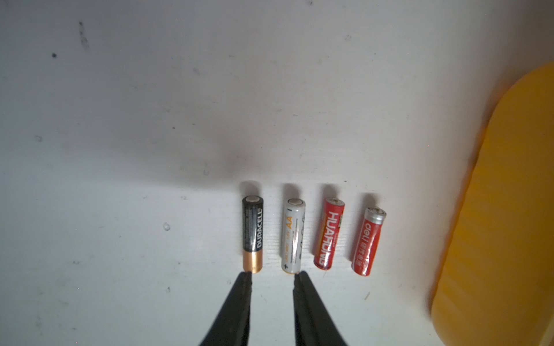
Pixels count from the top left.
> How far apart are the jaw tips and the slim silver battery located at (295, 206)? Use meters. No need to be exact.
0.04
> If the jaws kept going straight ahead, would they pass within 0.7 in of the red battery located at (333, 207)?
no
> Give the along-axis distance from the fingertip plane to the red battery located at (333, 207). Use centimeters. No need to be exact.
4
